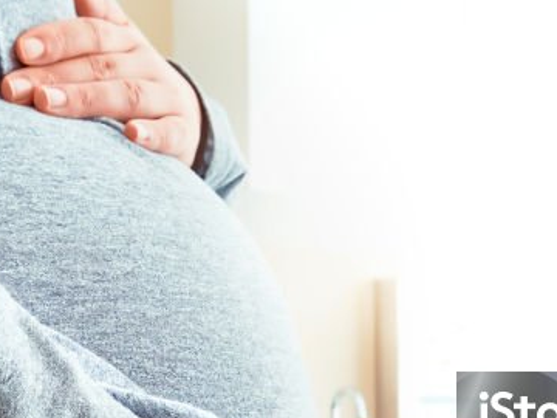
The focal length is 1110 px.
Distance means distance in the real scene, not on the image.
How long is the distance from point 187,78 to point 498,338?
1.09 meters

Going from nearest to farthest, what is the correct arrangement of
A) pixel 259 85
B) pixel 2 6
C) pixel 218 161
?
1. pixel 2 6
2. pixel 218 161
3. pixel 259 85

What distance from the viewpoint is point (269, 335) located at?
79 centimetres

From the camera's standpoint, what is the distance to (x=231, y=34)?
71.8 inches

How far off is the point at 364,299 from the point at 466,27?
52cm

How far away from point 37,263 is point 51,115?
17cm

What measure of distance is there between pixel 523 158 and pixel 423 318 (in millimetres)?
347

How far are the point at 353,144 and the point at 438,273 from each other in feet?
0.90

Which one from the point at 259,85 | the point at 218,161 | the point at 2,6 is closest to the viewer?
the point at 2,6

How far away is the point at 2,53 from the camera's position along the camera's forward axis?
0.79 metres

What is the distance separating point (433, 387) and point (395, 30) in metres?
0.62

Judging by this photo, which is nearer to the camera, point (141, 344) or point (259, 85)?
point (141, 344)

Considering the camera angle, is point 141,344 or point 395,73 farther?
point 395,73

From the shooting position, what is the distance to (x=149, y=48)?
0.96 meters

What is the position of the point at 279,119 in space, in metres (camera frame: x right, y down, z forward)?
(0.00, -0.15, 1.85)

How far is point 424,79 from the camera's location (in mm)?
1974

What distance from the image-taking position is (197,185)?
89cm

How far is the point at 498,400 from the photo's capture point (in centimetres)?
192

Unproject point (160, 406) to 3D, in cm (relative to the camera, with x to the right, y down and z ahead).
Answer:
(-7, 11, 61)

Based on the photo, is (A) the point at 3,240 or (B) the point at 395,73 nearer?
(A) the point at 3,240

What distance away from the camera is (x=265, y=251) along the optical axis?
74.1 inches

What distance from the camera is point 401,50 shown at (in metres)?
1.96

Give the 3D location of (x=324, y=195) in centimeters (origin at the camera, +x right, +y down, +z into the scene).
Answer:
(8, -2, 192)
